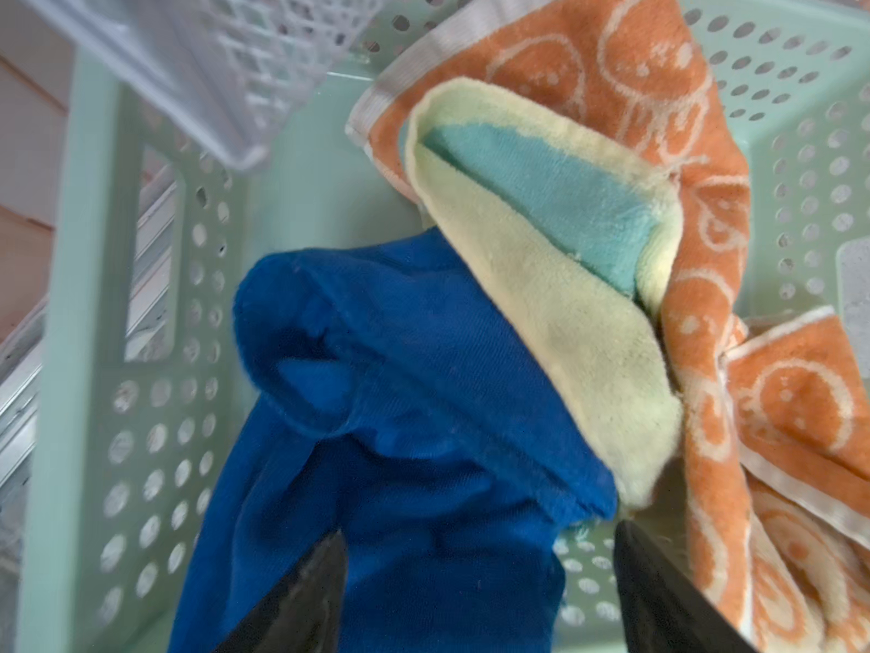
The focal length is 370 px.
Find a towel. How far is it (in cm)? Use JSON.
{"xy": [557, 214], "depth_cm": 13.8}
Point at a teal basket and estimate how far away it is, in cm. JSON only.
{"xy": [821, 83], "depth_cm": 19.8}
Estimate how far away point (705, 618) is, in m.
0.062
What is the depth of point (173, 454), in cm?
13.9
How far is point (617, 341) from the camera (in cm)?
13.0
